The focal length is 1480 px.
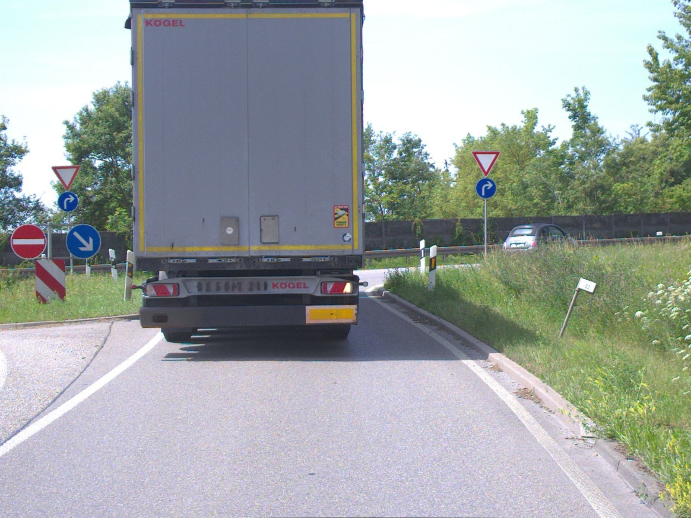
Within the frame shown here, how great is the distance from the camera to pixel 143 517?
25.7ft

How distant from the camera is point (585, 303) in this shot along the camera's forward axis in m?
22.7

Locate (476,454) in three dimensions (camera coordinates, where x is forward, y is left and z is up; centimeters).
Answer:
(1001, -88, -132)

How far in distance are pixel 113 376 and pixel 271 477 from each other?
6.22 meters

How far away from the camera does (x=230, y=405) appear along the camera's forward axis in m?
12.6

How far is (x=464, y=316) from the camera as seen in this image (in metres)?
21.6

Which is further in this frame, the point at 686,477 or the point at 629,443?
the point at 629,443

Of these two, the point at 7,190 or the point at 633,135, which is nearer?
the point at 7,190

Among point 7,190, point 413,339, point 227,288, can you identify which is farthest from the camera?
point 7,190

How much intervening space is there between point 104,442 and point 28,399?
2.84 m

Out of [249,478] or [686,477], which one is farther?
[249,478]

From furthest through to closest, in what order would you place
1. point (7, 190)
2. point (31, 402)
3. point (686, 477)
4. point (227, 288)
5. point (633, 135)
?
point (633, 135) > point (7, 190) > point (227, 288) > point (31, 402) > point (686, 477)

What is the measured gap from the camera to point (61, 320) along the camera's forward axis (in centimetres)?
2306

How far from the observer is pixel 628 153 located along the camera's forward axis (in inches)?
2952

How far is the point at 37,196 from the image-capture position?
68.3 meters

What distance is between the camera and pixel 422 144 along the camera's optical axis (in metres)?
71.4

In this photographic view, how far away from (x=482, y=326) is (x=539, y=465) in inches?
389

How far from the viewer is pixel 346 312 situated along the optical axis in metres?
16.2

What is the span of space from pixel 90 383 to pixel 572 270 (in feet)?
45.1

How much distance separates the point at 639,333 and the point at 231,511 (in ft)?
42.1

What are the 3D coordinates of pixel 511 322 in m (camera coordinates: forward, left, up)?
(19.64, -2.20, -0.83)

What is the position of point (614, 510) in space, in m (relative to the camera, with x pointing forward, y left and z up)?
(8.06, -1.47, -1.36)

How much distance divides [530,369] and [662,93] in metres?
30.1
